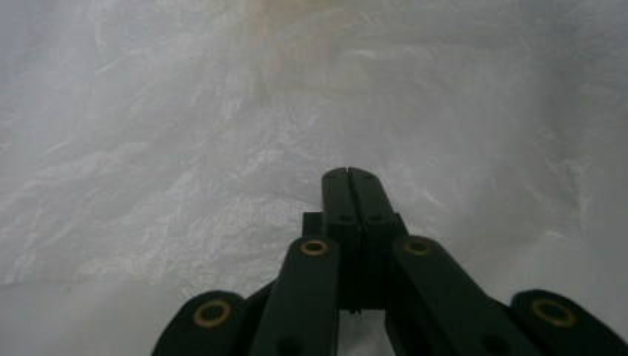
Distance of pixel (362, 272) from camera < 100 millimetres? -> Yes
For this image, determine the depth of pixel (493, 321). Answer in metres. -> 0.051 metres
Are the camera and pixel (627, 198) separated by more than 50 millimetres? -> Yes
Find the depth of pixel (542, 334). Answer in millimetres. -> 53 millimetres
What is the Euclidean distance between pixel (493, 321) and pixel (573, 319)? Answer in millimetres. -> 16 millimetres
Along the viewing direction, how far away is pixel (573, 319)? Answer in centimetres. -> 5.5 centimetres
